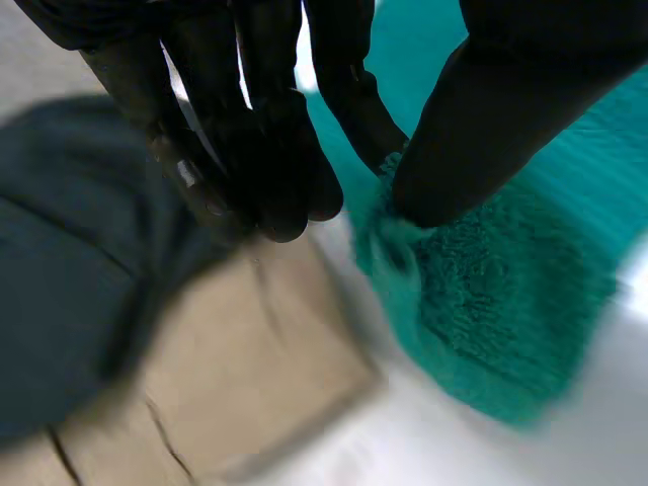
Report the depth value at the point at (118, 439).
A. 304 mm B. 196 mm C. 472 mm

B.

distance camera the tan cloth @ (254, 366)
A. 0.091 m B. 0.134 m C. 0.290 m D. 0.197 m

D.

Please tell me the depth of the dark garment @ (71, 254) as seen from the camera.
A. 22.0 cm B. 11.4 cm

A.

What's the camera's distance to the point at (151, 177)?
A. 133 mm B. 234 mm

B.

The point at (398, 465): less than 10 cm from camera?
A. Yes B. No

B.

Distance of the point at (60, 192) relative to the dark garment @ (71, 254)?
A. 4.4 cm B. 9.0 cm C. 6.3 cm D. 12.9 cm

A.

